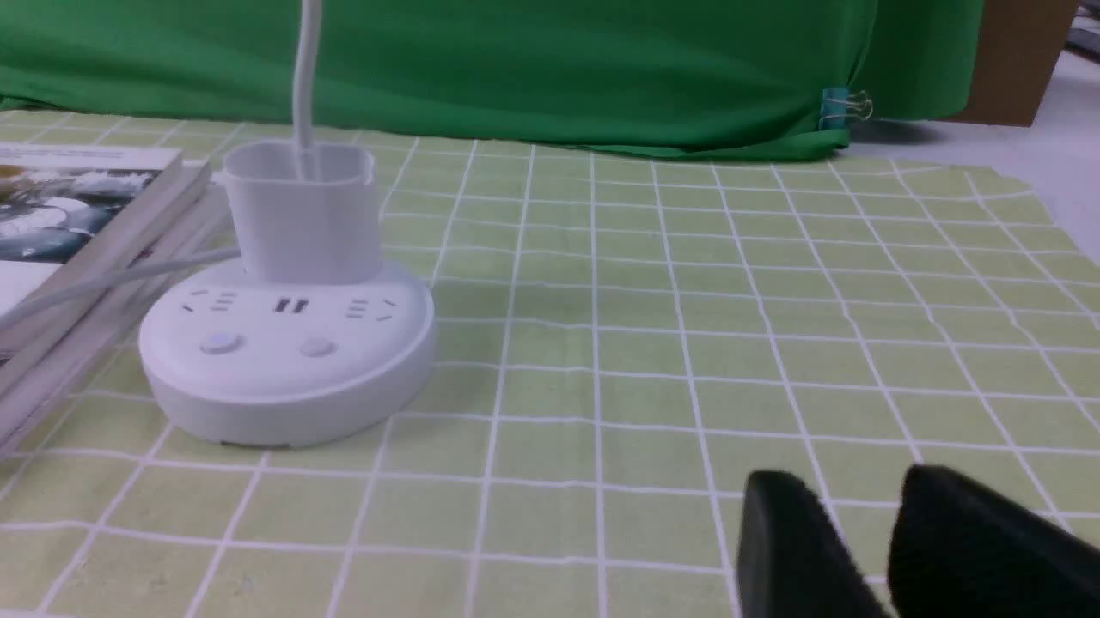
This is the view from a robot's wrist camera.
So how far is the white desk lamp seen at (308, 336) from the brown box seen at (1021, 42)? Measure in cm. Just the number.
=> 67.9
